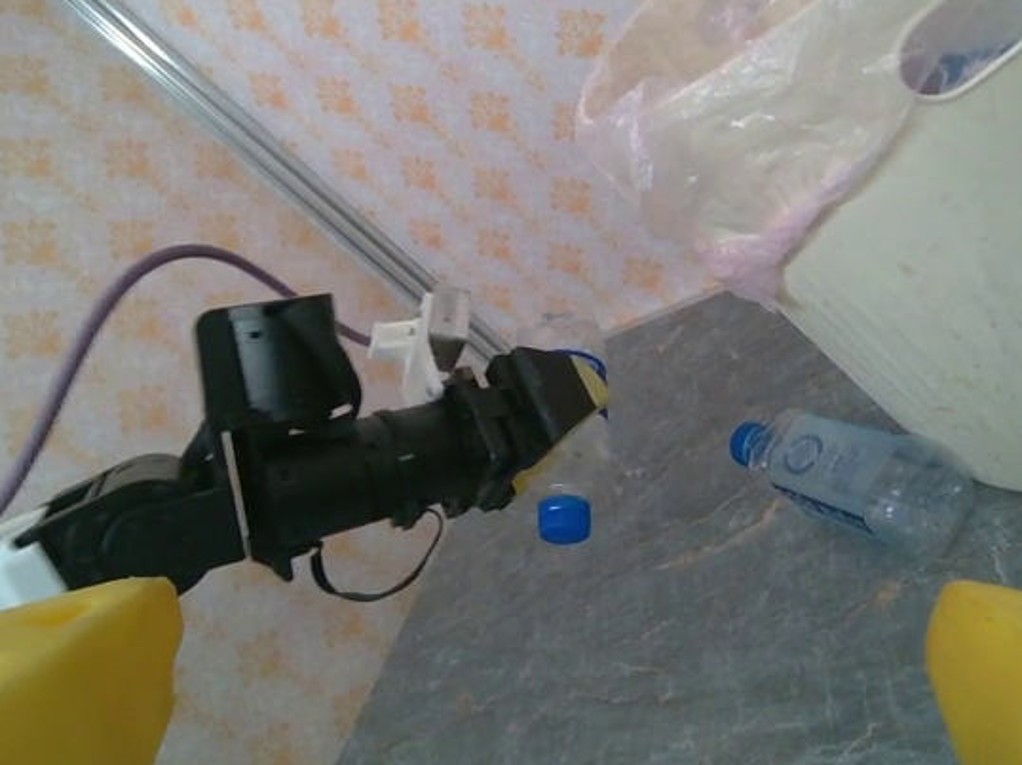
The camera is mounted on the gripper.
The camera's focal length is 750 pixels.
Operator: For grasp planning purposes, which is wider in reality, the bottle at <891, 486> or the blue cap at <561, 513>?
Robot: bottle
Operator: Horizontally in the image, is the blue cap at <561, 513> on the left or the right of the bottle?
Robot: left
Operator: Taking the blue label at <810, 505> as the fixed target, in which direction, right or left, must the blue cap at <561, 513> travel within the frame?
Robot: right
